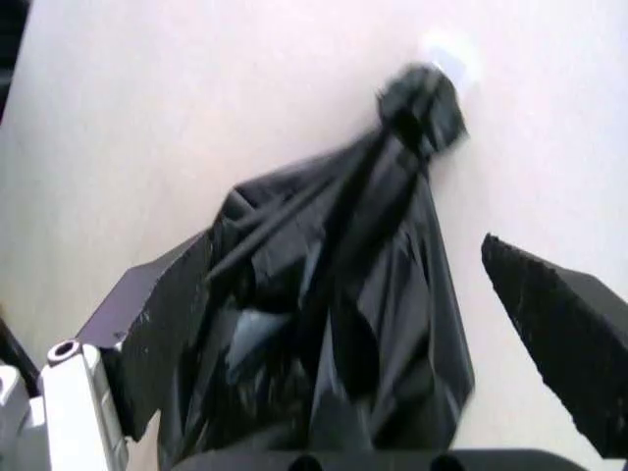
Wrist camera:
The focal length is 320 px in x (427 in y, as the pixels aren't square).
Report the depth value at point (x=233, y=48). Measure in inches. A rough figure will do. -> 16 inches
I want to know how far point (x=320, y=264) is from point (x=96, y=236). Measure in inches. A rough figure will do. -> 14 inches
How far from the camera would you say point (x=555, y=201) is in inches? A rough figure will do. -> 11 inches
